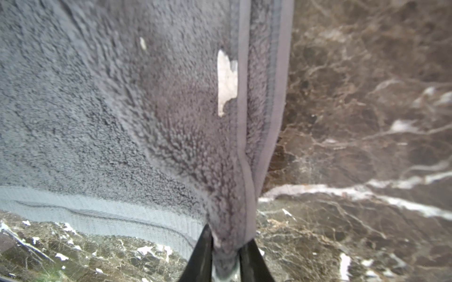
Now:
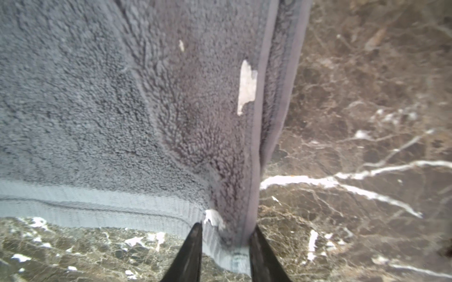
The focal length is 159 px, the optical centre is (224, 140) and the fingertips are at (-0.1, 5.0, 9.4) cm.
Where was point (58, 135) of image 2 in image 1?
[63, 149]
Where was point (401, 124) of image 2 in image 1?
out of view
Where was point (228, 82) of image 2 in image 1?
[204, 79]
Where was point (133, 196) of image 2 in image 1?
[135, 207]
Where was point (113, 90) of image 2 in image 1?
[98, 102]
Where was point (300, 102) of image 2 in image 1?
[304, 91]
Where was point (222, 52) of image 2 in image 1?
[193, 45]
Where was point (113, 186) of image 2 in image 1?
[115, 196]
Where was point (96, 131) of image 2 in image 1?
[91, 144]
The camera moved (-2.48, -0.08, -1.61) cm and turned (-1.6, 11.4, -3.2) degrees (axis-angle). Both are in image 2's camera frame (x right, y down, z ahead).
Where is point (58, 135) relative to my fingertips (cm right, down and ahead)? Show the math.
In image 1: (63, 149)
Lens distortion: small
Without the rotation = (63, 149) rotated by (1.6, -11.4, 3.2) degrees = (-19, 134)
Parallax in x = -19 - 58 = -77 px
Pixels from centre = -19 - 224 = -243 px
Depth = (focal length * move right - pixels from centre * move ahead) / parallax = (159 * (-2.48) - (-243) * (-1.61)) / (-77) = (-394.32 - 391.23) / (-77) = -785.55 / (-77) = 10.2 cm
Right of the camera = (x - centre x) * depth / focal length = (58 - 224) * 10.2 / 159 = -10.6 cm
Down from the camera = (y - centre y) * depth / focal length = (135 - 140) * 10.2 / 159 = -0.3 cm
From the fingertips = (right, down, depth) - fingertips = (-10.6, -0.3, 10.2) - (-0.1, 5.0, 9.4) = (-10.5, -5.3, 0.8) cm
If I closed now, would that point be between the fingertips? no
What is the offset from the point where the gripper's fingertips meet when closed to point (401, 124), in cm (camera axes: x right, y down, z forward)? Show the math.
In image 1: out of view, so can't triangulate
Depth ~ 10.9 cm
Right of the camera = (x - centre x) * depth / focal length = (401 - 224) * 10.9 / 159 = 12.1 cm
Down from the camera = (y - centre y) * depth / focal length = (124 - 140) * 10.9 / 159 = -1.1 cm
From the fingertips = (right, down, depth) - fingertips = (12.1, -1.1, 10.9) - (-0.1, 5.0, 9.4) = (12.2, -6.1, 1.5) cm
If I closed now, would that point be between the fingertips? no
